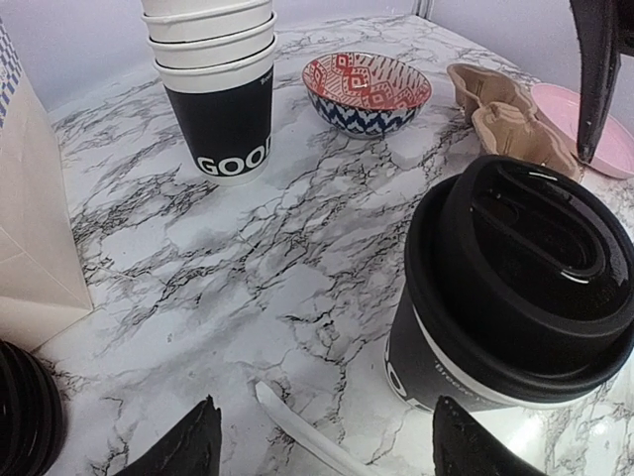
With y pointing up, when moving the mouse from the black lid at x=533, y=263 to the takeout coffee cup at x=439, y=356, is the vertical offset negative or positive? negative
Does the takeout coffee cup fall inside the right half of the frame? yes
